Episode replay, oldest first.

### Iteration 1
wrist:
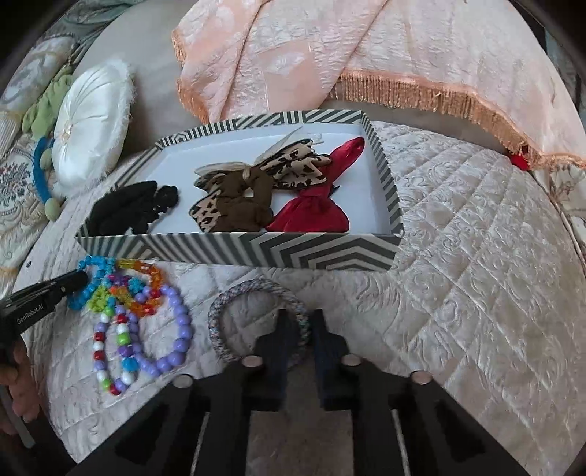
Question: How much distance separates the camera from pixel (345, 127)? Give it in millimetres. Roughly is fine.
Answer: 261

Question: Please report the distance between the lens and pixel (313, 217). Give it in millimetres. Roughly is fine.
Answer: 150


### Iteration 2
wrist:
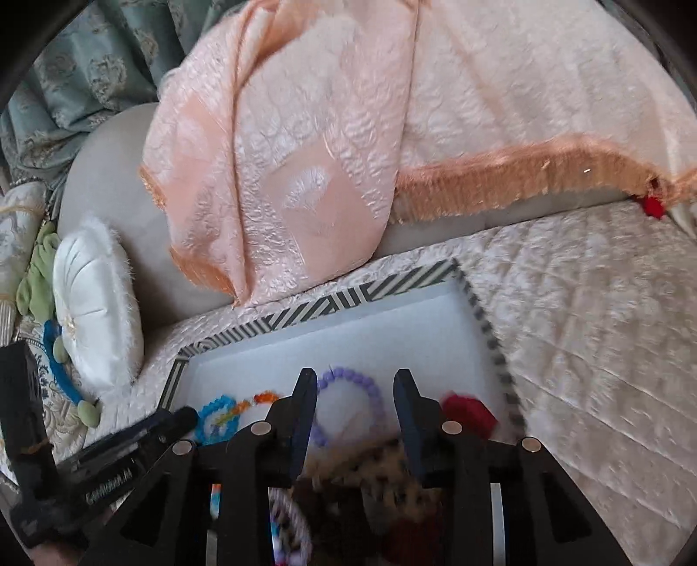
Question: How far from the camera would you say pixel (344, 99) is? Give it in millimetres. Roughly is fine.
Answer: 184

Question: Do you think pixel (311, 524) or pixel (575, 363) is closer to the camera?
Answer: pixel (311, 524)

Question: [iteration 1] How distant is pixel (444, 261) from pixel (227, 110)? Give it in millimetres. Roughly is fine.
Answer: 424

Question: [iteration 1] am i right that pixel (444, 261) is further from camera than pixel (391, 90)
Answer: nope

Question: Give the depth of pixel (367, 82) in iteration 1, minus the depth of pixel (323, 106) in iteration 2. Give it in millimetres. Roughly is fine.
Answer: 54

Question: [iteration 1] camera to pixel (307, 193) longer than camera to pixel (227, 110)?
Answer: nope

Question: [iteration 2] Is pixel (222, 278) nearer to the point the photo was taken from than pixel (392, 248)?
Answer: nope

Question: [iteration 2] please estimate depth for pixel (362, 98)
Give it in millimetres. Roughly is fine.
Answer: 178

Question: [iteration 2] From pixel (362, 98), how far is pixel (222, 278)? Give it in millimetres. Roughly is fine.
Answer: 301

